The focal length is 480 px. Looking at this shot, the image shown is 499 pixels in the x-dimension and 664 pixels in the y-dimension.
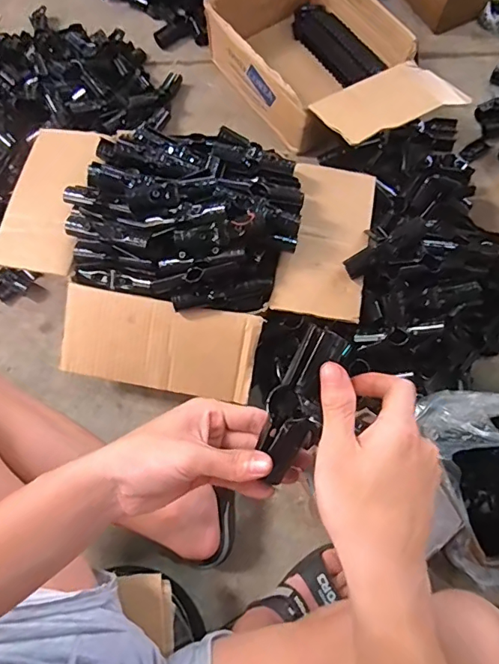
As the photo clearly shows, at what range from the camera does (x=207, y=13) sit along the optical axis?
90.6 centimetres

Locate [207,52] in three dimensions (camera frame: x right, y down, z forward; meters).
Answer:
(-0.092, -0.617, 1.047)

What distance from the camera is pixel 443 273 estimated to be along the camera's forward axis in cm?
71.1

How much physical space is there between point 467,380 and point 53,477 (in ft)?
2.157

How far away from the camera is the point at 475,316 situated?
0.815 meters

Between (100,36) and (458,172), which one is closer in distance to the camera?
(458,172)

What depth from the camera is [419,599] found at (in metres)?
0.282

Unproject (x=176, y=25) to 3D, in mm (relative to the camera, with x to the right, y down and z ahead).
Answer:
(-158, -665, 1028)

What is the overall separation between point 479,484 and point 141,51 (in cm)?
108.4

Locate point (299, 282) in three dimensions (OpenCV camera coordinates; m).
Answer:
(0.076, -0.075, 0.723)

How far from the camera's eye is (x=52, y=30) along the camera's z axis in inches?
40.10

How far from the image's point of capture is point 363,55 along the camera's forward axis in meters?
0.990

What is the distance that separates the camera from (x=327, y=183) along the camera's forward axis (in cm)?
76.4

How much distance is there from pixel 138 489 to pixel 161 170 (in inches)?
20.63

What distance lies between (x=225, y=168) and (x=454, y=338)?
1.409 ft

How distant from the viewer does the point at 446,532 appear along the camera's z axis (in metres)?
0.652

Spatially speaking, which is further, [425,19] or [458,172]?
[425,19]

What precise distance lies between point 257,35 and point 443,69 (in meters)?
0.415

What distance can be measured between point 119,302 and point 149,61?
0.625 metres

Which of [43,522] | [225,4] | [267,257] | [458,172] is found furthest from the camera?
[225,4]

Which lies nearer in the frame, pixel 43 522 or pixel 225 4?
pixel 43 522

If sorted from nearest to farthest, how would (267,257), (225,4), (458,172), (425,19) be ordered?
(267,257) < (458,172) < (225,4) < (425,19)

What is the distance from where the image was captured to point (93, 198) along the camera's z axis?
28.12 inches
